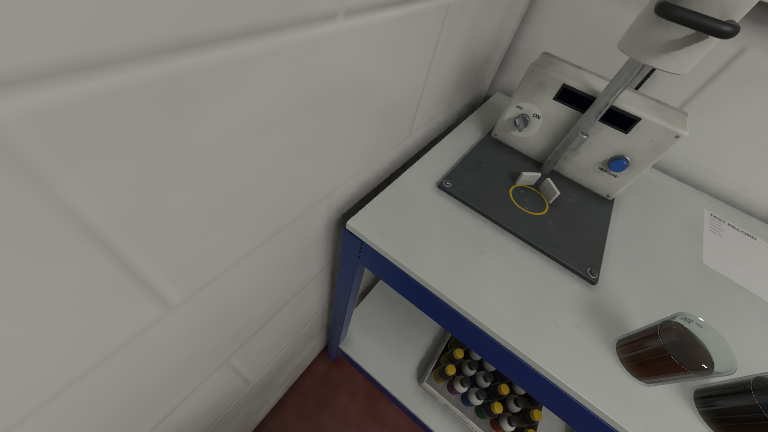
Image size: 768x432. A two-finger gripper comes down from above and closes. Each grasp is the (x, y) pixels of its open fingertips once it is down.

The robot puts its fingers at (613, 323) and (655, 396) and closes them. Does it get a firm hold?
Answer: No

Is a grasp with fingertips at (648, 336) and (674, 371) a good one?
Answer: No

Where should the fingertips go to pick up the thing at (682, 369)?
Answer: [[635, 319], [688, 391]]

